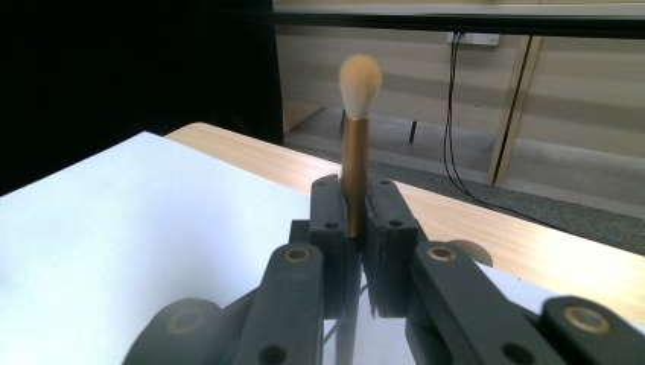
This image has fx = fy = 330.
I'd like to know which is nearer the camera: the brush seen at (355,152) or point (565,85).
the brush seen at (355,152)
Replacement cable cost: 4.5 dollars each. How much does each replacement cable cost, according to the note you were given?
Each replacement cable costs 4.5 dollars.
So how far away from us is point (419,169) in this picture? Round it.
165 centimeters
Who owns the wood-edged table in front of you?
I can't tell from the photo who owns the table.
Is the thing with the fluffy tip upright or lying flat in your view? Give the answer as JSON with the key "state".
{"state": "upright"}
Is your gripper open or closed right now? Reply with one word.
Closed
